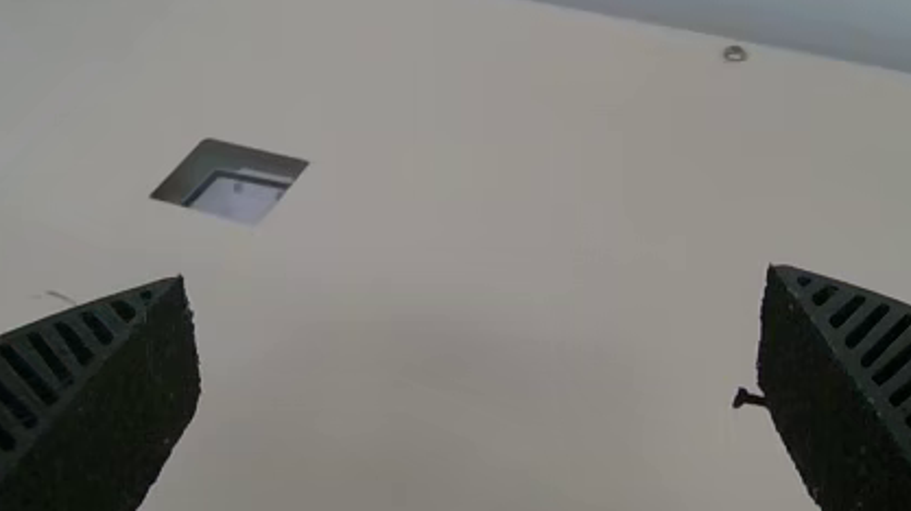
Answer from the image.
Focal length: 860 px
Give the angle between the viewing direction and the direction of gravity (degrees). Around 46°
